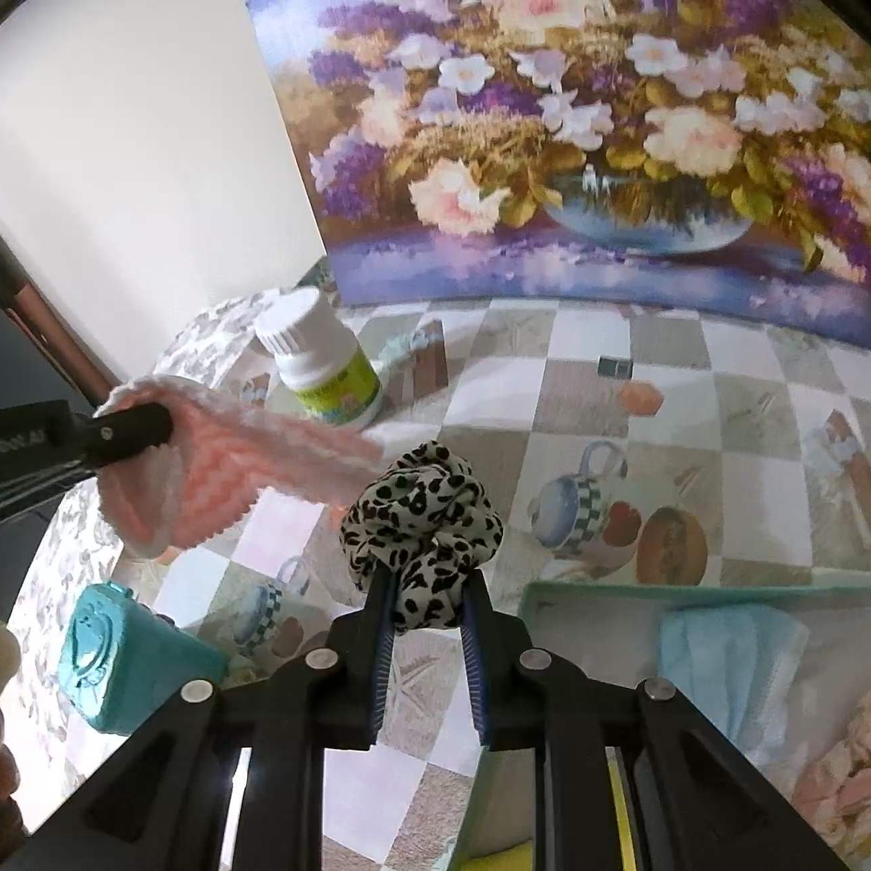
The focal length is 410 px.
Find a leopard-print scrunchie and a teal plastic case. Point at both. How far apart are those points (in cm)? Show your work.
Leopard-print scrunchie: at (422, 510), depth: about 12.3 cm
Teal plastic case: at (127, 657), depth: about 15.4 cm
Difference in the image plane: about 17.1 cm
Depth difference = 15.4 - 12.3 = 3.1 cm
Distance = sqrt(difference in the image plane^2 + depth difference^2) = sqrt(17.1^2 + 3.1^2) = 17.4 cm
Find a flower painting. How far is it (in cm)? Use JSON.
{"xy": [603, 148], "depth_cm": 21.1}
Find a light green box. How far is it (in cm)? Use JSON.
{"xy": [616, 593], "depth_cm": 16.2}
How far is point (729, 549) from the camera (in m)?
0.170
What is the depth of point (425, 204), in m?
0.305
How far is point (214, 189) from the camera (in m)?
0.429
